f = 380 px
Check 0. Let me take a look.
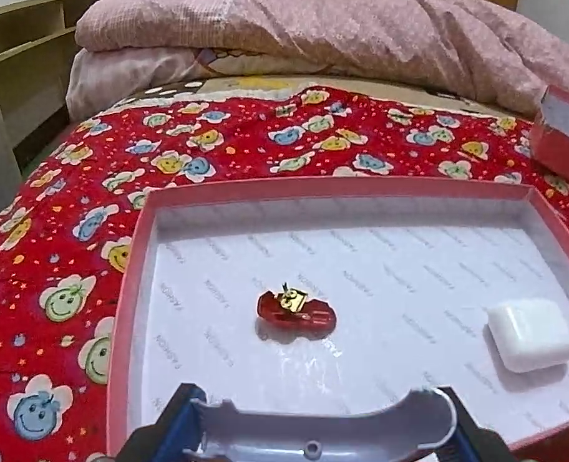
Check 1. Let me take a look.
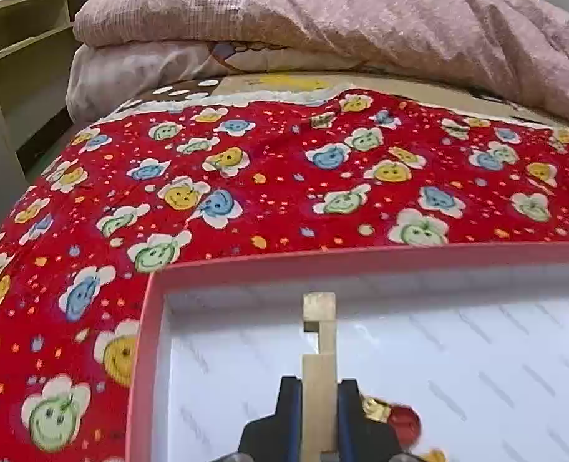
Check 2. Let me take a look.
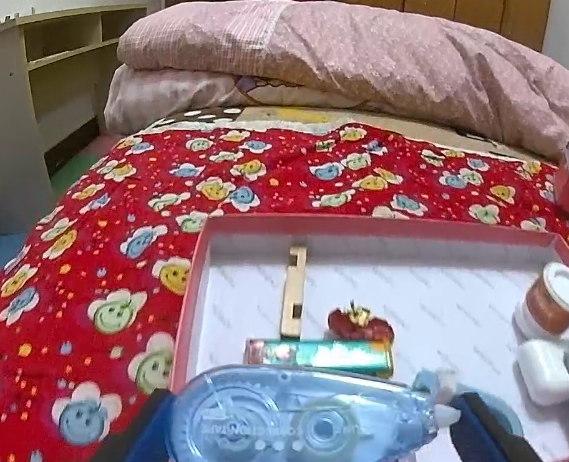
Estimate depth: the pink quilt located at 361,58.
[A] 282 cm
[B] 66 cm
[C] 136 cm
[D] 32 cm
[B]
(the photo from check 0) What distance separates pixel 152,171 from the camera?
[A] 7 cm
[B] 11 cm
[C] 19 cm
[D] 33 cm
[D]
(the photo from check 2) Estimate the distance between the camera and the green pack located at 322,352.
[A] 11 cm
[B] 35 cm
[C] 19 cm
[C]
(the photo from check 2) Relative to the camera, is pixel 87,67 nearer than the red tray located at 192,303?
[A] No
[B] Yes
[A]
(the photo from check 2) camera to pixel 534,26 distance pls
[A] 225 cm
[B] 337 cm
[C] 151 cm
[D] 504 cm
[A]
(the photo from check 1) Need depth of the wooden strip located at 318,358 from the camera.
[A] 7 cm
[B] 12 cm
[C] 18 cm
[B]
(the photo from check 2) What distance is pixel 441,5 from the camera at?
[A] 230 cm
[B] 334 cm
[A]
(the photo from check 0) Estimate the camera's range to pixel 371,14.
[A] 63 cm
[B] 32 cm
[A]
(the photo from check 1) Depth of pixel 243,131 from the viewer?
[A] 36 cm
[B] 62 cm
[A]
